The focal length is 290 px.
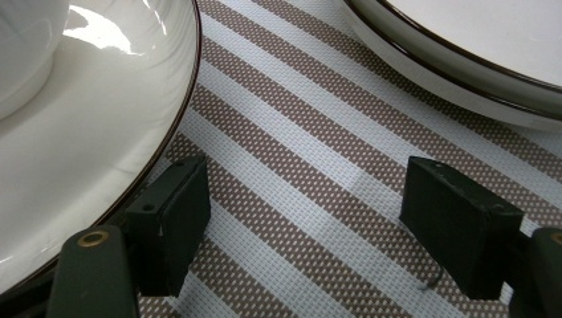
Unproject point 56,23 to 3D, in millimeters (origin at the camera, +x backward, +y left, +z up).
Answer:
(-90, 71, 43)

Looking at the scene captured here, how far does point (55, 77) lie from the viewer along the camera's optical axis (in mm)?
117

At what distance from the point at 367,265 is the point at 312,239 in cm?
2.1

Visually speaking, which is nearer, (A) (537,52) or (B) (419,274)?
(B) (419,274)

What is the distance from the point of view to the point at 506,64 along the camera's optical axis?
123 millimetres

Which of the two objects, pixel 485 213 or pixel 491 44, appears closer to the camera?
pixel 485 213

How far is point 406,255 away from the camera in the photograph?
10.0 cm

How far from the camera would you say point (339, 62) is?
0.14 metres

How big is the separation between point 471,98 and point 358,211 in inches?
2.09

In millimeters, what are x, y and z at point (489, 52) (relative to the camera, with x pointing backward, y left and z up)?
(-126, -92, 47)

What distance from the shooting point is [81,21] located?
0.13 meters

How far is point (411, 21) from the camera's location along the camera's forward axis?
0.290 ft

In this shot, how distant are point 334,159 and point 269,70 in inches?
2.04

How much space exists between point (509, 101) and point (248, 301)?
0.339 ft

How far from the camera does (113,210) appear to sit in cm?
6.3

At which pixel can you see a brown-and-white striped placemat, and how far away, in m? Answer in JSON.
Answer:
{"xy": [298, 164], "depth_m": 0.113}

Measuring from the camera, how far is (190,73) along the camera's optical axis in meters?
0.09

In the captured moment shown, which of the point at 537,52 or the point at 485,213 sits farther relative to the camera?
the point at 537,52
